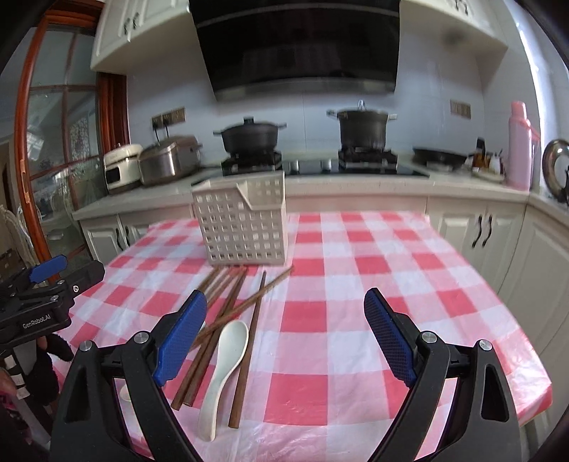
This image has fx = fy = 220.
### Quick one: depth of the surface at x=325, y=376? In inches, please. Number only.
7.3

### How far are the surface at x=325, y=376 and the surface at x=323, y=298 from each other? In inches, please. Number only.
4.9

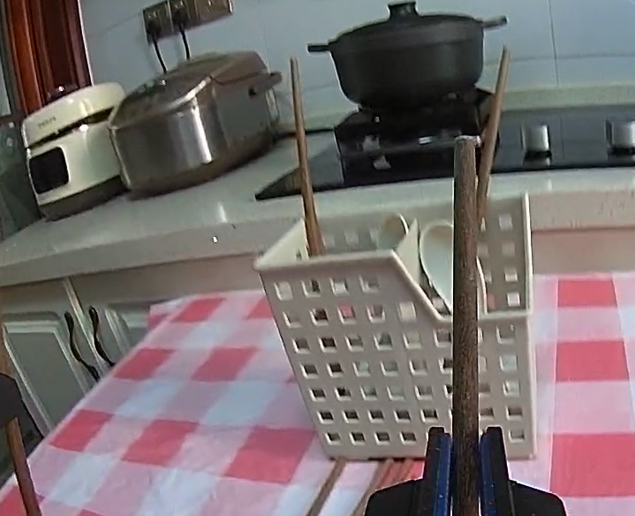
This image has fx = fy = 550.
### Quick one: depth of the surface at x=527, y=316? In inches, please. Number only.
10.3

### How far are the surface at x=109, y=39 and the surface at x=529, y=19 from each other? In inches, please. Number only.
41.5

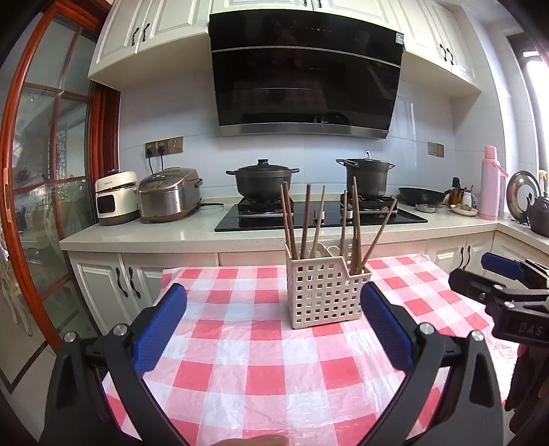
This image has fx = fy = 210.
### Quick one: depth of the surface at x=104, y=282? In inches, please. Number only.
25.3

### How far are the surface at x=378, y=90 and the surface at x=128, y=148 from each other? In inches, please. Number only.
58.1

